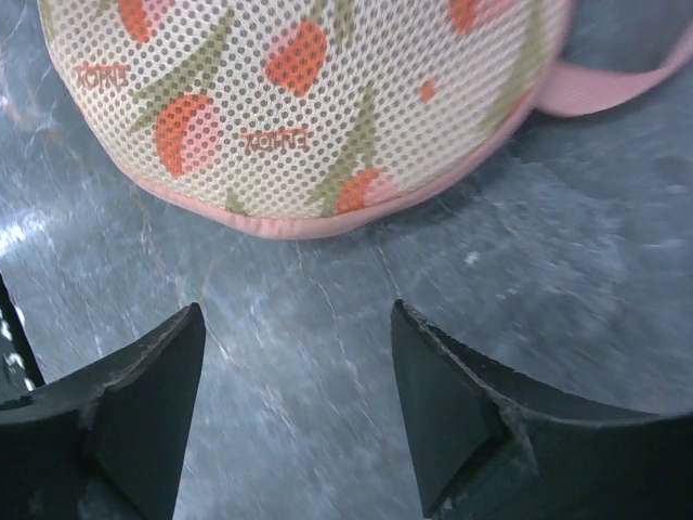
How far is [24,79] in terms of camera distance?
213 mm

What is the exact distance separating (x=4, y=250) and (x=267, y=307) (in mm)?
146

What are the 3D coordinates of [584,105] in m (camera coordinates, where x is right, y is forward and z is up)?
(0.083, 0.172, 0.054)

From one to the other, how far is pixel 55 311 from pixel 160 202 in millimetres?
85

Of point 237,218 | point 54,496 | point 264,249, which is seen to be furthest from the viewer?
point 264,249

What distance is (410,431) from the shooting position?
12.9cm

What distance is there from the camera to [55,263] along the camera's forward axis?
224 millimetres

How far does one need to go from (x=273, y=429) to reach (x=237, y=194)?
0.117 meters

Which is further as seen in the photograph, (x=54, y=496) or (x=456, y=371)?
(x=456, y=371)

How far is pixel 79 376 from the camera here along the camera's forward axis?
0.281 ft

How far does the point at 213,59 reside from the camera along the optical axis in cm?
14.5

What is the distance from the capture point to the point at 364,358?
0.677ft

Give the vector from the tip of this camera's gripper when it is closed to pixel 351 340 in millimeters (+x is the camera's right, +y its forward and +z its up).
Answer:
(18, 58, -18)

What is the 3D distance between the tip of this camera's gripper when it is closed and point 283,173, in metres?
0.048

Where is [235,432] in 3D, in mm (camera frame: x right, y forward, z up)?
(-54, 221, -83)

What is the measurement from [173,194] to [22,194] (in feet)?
0.381

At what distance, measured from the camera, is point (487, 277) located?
194 millimetres

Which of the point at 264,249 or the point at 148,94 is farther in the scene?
the point at 264,249

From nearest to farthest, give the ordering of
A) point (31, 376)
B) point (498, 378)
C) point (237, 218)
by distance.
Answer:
point (498, 378) < point (237, 218) < point (31, 376)

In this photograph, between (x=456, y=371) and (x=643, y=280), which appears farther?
(x=643, y=280)

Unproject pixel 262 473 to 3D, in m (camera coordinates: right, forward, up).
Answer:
(-0.041, 0.221, -0.103)

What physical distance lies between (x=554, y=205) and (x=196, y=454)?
0.647ft

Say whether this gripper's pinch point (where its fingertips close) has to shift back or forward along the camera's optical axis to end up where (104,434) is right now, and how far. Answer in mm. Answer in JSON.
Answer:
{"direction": "back", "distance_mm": 77}

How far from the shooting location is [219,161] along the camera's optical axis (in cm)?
15.7

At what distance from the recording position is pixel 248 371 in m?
0.215

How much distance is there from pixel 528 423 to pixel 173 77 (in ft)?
0.462

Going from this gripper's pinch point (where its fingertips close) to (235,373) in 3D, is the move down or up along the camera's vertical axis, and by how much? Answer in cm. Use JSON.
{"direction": "down", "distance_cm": 3.6}
